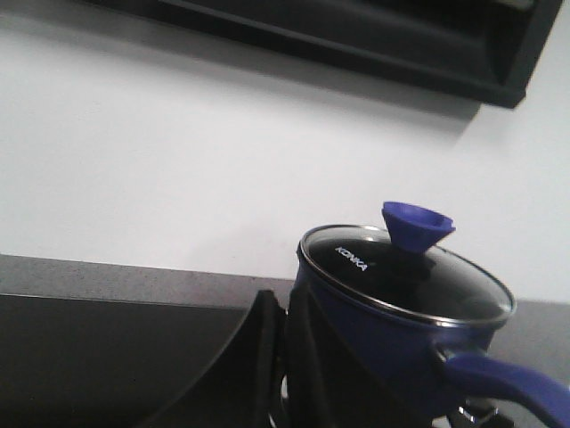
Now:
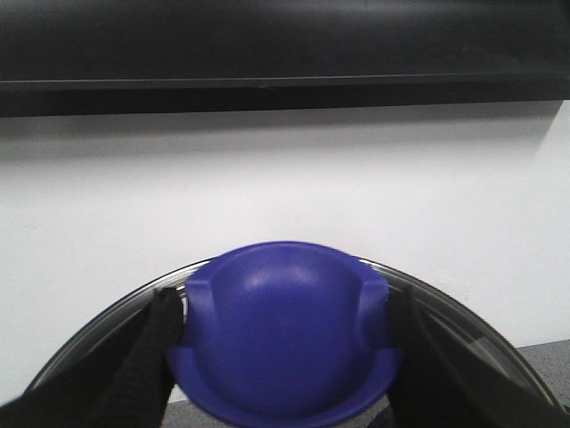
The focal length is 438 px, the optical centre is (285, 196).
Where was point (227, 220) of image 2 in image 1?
[236, 136]
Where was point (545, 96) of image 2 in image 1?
[463, 94]
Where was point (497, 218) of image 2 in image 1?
[423, 185]
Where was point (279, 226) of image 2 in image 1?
[271, 150]
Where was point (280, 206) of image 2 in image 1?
[275, 136]
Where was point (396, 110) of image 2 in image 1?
[367, 87]
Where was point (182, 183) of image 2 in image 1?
[212, 100]
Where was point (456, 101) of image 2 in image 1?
[406, 81]
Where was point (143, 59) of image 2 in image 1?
out of view
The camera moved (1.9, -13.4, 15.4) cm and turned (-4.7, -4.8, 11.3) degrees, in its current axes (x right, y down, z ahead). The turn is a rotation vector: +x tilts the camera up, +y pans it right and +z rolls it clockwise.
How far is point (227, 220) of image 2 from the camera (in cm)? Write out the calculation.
Same point in image 1: (236, 136)
Lens distortion: small
With the camera's turn undone = (236, 136) rotated by (4.7, 4.8, -11.3) degrees = (258, 107)
Shift in y = 107 - 220 = -113 px
Pixels from centre = 107 - 196 = -89 px
Depth = (focal length * move down - pixels from centre * move ahead) / shift = (438 * (-13.4) - (-89) * 15.4) / (-113) = (-5869.2 - (-1370.6)) / (-113) = -4498.6 / (-113) = 39.8 cm
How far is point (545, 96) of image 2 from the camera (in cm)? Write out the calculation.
Same point in image 1: (463, 94)
Lens distortion: small
With the camera's turn undone = (463, 94) rotated by (4.7, 4.8, -11.3) degrees = (484, 12)
Shift in y = 12 - 96 = -84 px
Pixels from centre = 12 - 196 = -184 px
Depth = (focal length * move down - pixels from centre * move ahead) / shift = (438 * (-13.4) - (-184) * 15.4) / (-84) = (-5869.2 - (-2833.6)) / (-84) = -3035.6 / (-84) = 36.1 cm
